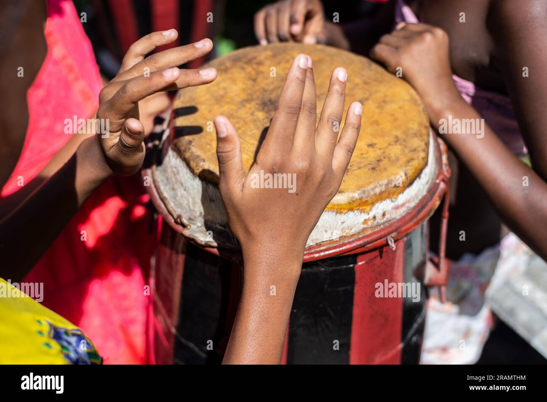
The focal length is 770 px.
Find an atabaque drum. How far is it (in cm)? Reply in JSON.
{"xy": [344, 240], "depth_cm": 73.3}
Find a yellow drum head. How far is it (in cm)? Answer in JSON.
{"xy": [257, 106], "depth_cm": 79.1}
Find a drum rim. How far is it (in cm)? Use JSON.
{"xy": [340, 245], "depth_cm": 72.7}
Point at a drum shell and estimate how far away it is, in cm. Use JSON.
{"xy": [315, 305], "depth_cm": 76.5}
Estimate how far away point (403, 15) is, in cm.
95.8
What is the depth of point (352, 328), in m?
0.79
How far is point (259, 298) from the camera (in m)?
0.67
